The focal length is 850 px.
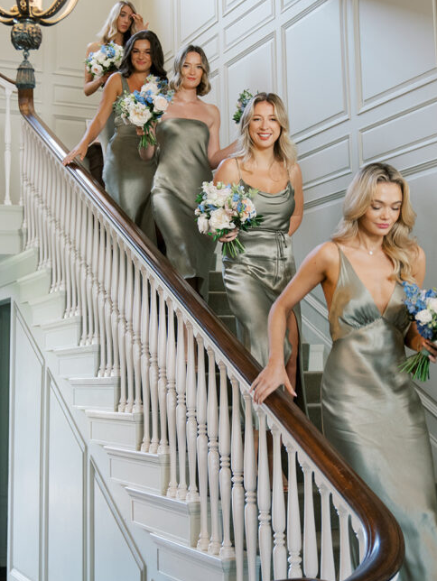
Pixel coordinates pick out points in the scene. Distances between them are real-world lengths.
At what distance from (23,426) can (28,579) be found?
46.2 inches

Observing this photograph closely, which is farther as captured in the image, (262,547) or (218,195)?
(218,195)

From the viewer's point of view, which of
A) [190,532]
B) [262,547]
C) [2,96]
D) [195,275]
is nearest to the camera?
[262,547]

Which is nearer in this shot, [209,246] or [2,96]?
[209,246]

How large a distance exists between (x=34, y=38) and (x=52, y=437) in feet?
11.4

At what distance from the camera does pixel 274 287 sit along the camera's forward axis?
13.5 feet

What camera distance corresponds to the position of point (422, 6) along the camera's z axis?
5230mm

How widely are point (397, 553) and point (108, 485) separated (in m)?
2.87

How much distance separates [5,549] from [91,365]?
4.29m

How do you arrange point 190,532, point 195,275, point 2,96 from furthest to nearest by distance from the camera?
1. point 2,96
2. point 195,275
3. point 190,532

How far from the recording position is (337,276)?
11.0 ft

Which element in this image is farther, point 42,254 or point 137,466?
point 42,254

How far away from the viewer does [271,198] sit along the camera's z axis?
4.11m

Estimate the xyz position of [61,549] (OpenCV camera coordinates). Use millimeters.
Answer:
(-1058, 1753, 5745)

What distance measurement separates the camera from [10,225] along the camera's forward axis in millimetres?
6544

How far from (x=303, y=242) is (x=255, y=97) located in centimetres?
243

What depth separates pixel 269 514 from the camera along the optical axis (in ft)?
10.8

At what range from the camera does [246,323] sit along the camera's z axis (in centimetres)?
404

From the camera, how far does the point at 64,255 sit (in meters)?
5.50

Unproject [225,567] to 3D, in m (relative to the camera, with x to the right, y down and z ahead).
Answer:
(0.03, 1.14, 3.49)

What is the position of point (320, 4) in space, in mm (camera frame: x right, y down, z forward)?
(754, -2120, 6304)

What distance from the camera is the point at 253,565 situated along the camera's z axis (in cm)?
321

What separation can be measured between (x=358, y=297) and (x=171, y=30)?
6.40m
